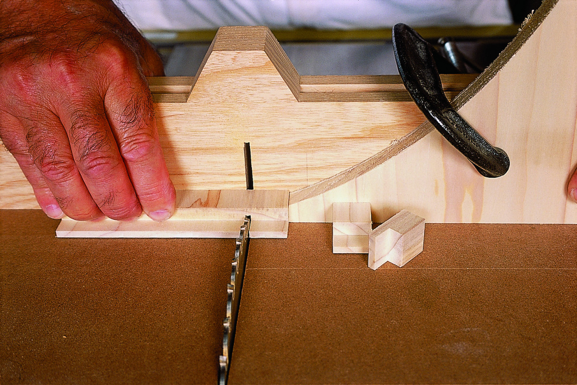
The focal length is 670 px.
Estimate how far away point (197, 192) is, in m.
0.41
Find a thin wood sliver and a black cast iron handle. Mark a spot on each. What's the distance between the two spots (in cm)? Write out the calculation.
Thin wood sliver: pixel (198, 217), depth ~ 39.5 cm
Black cast iron handle: pixel (438, 104), depth ~ 33.4 cm
Gap across the image ~ 14.1 cm
Depth gap = 39.5 - 33.4 = 6.1 cm
Total distance = sqrt(gap across the image**2 + depth gap**2) = sqrt(14.1**2 + 6.1**2) = 15.4 cm
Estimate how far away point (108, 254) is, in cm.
38.4
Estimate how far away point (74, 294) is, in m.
0.36
